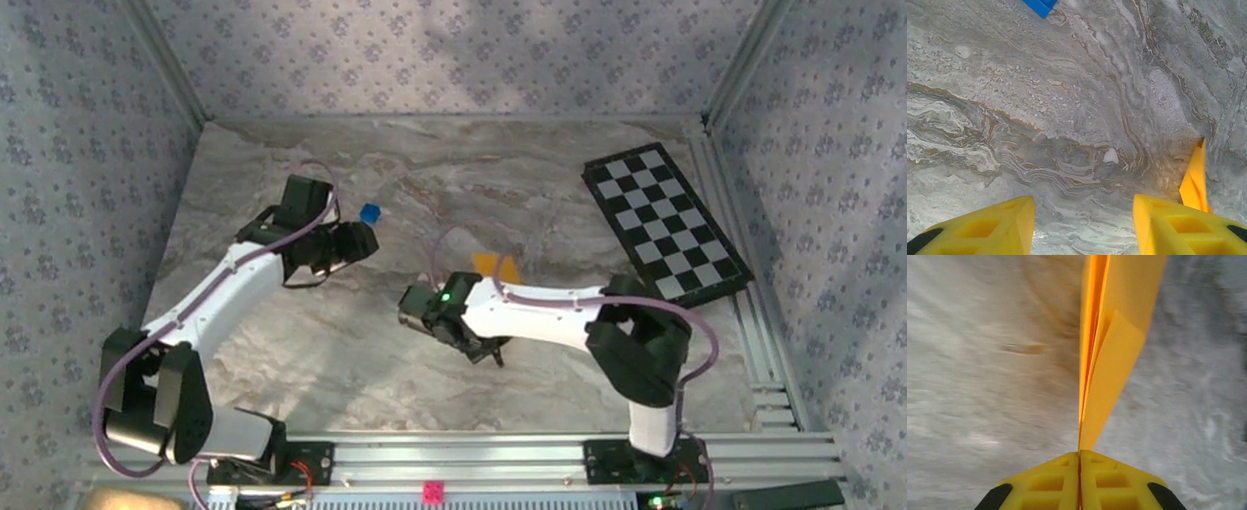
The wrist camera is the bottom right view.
<question>depth from camera for pixel (1053, 407)
Measure in inches.</question>
<answer>Somewhere near 5.5 in.</answer>
<question>What's the camera's distance to pixel (1236, 492)? Measure in inches.</question>
<answer>Approximately 13.2 in.</answer>
<question>is pixel (1022, 444) closer than 3 in to the camera</question>
<answer>no</answer>
<question>How far back is pixel (1220, 486) relative to pixel (1013, 351), as seen by the camera? Measure in inches.</question>
<answer>Pixel (1220, 486) sits 7.2 in further back.</answer>
<question>Find which of pixel (1010, 290) and pixel (1216, 436) lies farther from the camera.</question>
<answer>Pixel (1216, 436) sits farther back.</answer>
